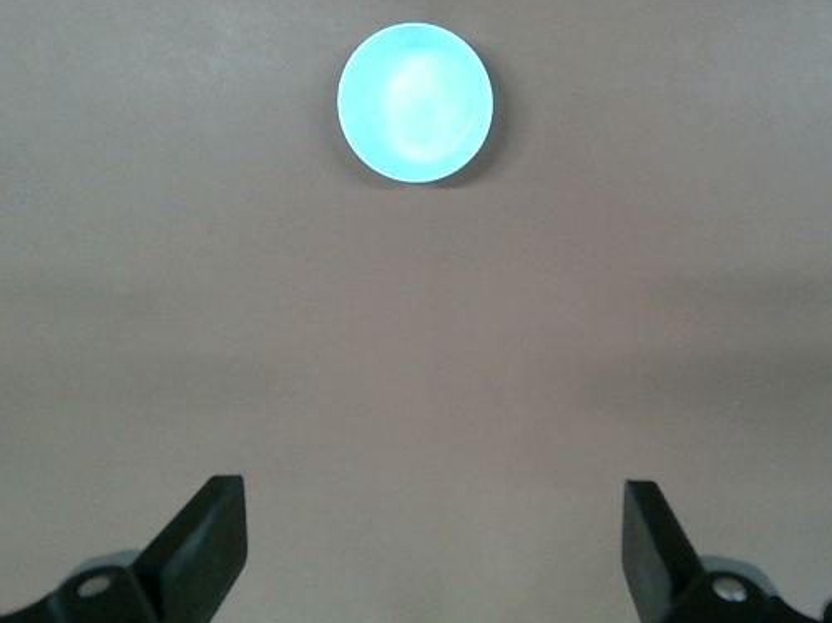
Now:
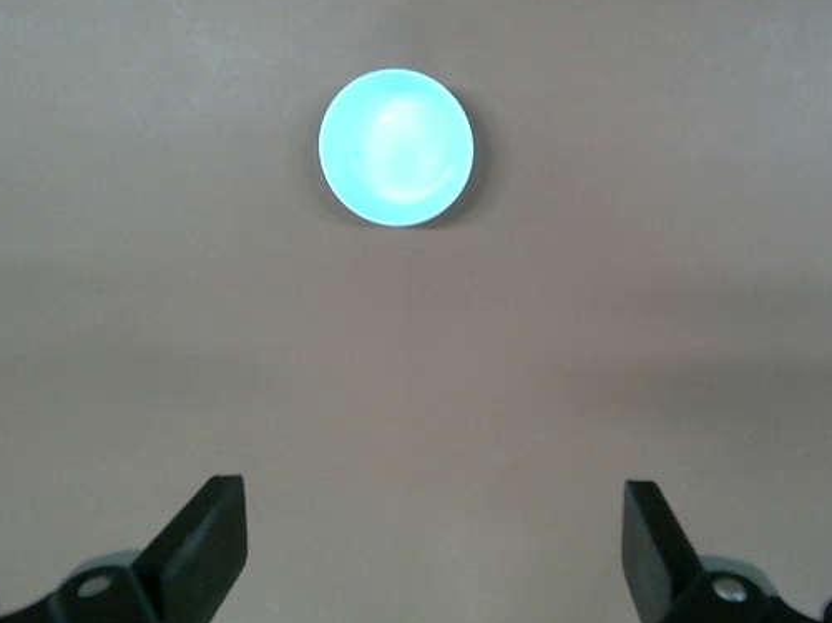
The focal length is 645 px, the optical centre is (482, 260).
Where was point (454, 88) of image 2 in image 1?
[471, 41]
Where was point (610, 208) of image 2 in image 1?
[632, 159]
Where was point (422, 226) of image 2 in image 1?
[443, 184]
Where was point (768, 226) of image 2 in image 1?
[794, 173]
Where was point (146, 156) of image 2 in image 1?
[166, 123]
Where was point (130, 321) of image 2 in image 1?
[155, 290]
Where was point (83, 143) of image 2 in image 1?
[103, 112]
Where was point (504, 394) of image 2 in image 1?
[530, 352]
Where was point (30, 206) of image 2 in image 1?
[54, 178]
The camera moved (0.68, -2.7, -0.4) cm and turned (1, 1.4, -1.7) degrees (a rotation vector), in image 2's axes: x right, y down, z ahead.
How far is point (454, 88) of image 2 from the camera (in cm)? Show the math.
Match in image 1: (471, 41)
Lens distortion: small
Corrected for the turn = (471, 41) rotated by (-1, -1.4, 1.7) degrees = (462, 53)
Shift in y = 53 - 88 = -35 px
Pixels from centre = 53 - 260 = -207 px
Depth = (focal length * move down - pixels from centre * move ahead) / shift = (645 * (-2.7) - (-207) * (-0.4)) / (-35) = (-1741.5 - 82.8) / (-35) = -1824.3 / (-35) = 52.1 cm
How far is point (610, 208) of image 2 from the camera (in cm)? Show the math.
Match in image 1: (632, 159)
Lens distortion: small
Corrected for the turn = (632, 159) rotated by (-1, -1.4, 1.7) degrees = (618, 175)
Shift in y = 175 - 208 = -33 px
Pixels from centre = 175 - 260 = -85 px
Depth = (focal length * move down - pixels from centre * move ahead) / shift = (645 * (-2.7) - (-85) * (-0.4)) / (-33) = (-1741.5 - 34) / (-33) = -1775.5 / (-33) = 53.8 cm
